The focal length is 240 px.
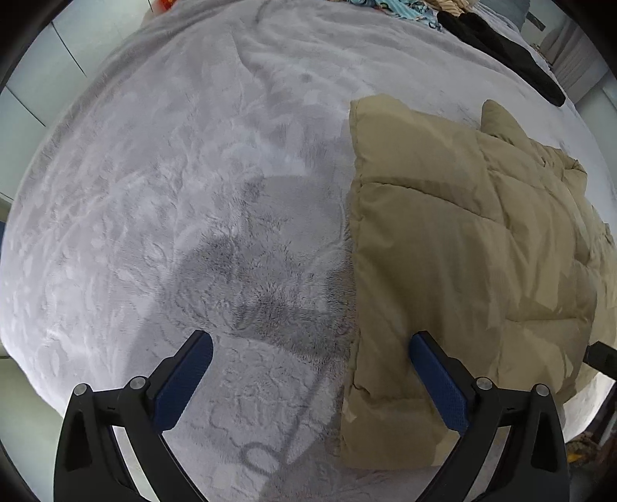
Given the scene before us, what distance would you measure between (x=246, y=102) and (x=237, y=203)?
0.416ft

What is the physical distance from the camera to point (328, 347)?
0.512ft

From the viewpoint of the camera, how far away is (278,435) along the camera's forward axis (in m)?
0.138

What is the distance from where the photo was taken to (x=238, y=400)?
0.144 m

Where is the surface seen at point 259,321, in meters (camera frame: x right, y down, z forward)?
(-0.034, 0.039, 0.159)

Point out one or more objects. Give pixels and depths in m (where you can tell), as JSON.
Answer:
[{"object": "black garment", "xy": [508, 50]}, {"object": "grey plush bed cover", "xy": [173, 192], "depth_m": 0.184}, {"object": "tan quilted puffer jacket", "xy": [462, 270], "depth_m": 0.119}]

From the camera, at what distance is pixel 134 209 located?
179 millimetres

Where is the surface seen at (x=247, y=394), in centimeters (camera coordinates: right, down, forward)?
(-4.3, 9.1, 14.5)

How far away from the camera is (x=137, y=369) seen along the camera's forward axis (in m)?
0.145

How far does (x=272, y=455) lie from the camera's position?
0.439ft

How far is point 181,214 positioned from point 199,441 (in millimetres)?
187

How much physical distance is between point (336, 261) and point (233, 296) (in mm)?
78

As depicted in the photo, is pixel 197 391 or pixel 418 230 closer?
pixel 418 230

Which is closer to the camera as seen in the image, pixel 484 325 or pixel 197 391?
pixel 484 325

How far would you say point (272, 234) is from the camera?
177mm

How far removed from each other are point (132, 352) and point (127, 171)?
18.5cm

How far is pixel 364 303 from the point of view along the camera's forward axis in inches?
4.90

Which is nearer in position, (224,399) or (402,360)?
(402,360)
